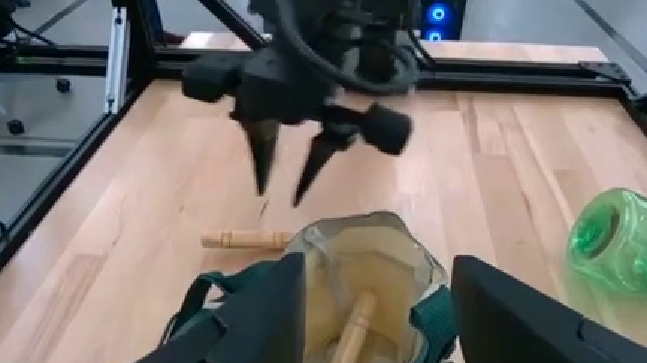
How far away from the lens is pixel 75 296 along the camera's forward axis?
1.412 feet

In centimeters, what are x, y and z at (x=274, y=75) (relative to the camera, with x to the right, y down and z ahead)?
(-3.2, -7.0, 32.8)

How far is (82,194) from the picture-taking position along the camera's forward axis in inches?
21.30

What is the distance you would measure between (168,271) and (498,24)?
319.7 centimetres

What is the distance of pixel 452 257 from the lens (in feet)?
1.514

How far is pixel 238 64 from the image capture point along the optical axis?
38.4 cm

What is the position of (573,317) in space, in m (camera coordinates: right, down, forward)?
(0.039, 0.021, 0.072)

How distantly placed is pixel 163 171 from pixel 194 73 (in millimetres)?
219

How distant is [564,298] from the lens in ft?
1.379

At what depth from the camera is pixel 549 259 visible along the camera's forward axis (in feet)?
1.502

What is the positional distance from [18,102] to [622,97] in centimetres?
246.3

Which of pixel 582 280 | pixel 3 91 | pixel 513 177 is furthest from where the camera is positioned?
pixel 3 91

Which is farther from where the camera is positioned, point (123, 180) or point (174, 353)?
point (123, 180)

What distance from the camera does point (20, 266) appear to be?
459 millimetres

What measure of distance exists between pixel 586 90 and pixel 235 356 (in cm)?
77.1

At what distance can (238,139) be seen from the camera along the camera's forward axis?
623 mm

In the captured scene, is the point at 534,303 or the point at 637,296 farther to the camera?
the point at 637,296

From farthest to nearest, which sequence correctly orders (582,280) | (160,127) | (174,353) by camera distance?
(160,127) → (582,280) → (174,353)

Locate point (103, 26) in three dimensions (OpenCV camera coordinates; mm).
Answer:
(-1238, -876, 2807)

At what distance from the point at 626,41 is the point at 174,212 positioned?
10.914 feet

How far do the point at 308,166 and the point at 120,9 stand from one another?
45.5 centimetres

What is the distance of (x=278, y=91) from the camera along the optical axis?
33.0 cm

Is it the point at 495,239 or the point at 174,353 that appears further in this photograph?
the point at 495,239
